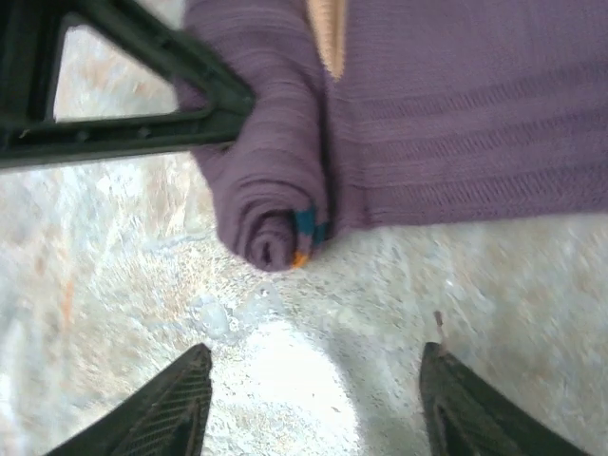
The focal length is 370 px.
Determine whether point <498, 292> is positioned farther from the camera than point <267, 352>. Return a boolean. False
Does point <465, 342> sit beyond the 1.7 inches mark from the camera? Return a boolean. True
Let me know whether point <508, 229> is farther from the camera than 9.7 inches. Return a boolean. False
